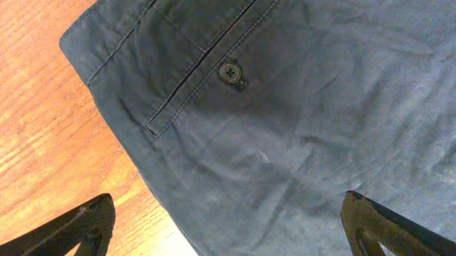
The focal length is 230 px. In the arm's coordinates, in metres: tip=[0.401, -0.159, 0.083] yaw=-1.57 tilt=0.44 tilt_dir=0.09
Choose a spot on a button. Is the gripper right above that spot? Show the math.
Button: pixel (230, 72)
Spot straight below the gripper: (230, 176)
Gap right in the picture: about -0.001 m
Gap up in the picture: about 0.075 m
Picture right, in the arm's axes = (cos(yaw), sin(yaw)) = (cos(-1.57), sin(-1.57)) = (0.001, -1.000)
Picture up, in the arm's axes = (-sin(yaw), cos(yaw)) = (1.000, 0.001)
Move = gap right * picture right + gap up * picture up = -0.001 * (0.001, -1.000) + 0.075 * (1.000, 0.001) = (0.075, 0.001) m
New position = tip + move = (0.401, -0.159) + (0.075, 0.001) = (0.476, -0.158) m
Distance to move = sqrt(0.075^2 + 0.001^2) = 0.075 m
Lined up (within 0.02 m)? 0.075 >= 0.02, so no
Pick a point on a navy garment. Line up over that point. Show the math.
Navy garment: pixel (252, 149)
Spot straight below the gripper: (230, 176)
Gap right in the picture: about 0.015 m
Gap up in the picture: about 0.020 m
Picture right, in the arm's axes = (cos(yaw), sin(yaw)) = (cos(-1.57), sin(-1.57)) = (0.001, -1.000)
Picture up, in the arm's axes = (-sin(yaw), cos(yaw)) = (1.000, 0.001)
Move = gap right * picture right + gap up * picture up = 0.015 * (0.001, -1.000) + 0.020 * (1.000, 0.001) = (0.020, -0.015) m
New position = tip + move = (0.401, -0.159) + (0.020, -0.015) = (0.421, -0.174) m
Distance to move = sqrt(0.020^2 + (-0.015)^2) = 0.025 m
Lined up before moving (within 0.02 m)? 0.025 >= 0.02, so no
